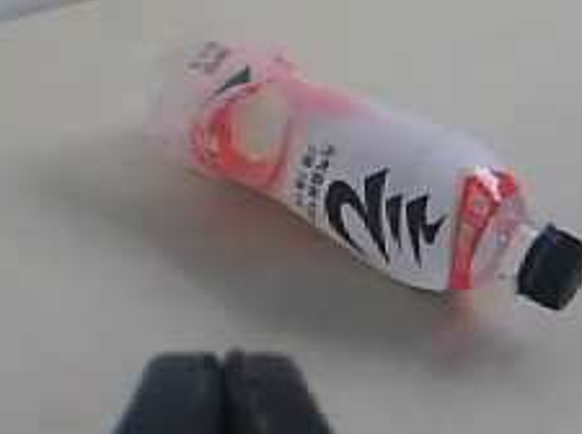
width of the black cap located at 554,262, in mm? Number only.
24
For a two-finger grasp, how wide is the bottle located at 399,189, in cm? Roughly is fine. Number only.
6
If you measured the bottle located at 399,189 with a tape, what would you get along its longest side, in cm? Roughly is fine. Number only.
20
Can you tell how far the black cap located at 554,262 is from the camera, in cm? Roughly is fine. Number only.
50
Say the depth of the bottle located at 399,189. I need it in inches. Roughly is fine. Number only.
20
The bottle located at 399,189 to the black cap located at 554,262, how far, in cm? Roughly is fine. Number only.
7
